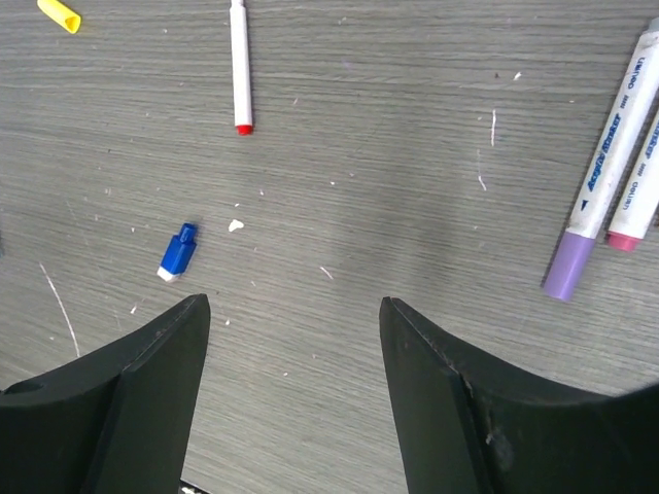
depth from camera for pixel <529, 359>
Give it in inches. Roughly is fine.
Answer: 9in
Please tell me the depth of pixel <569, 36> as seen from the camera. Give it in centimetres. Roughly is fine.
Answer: 20cm
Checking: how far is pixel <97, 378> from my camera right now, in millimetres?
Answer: 76mm
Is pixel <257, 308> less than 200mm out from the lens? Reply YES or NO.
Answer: NO
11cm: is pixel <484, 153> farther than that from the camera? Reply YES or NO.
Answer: YES
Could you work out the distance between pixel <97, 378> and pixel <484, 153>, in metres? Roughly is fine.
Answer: 0.20m
